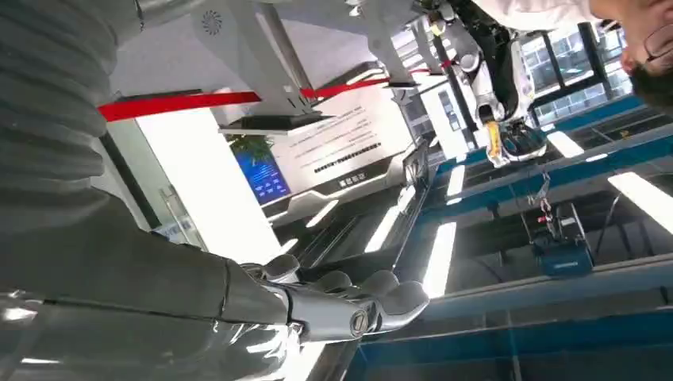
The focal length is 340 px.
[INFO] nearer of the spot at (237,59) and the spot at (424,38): The spot at (237,59)
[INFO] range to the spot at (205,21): 134 cm
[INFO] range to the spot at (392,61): 328 cm
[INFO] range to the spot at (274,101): 138 cm
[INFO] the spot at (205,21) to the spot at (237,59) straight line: 19 cm
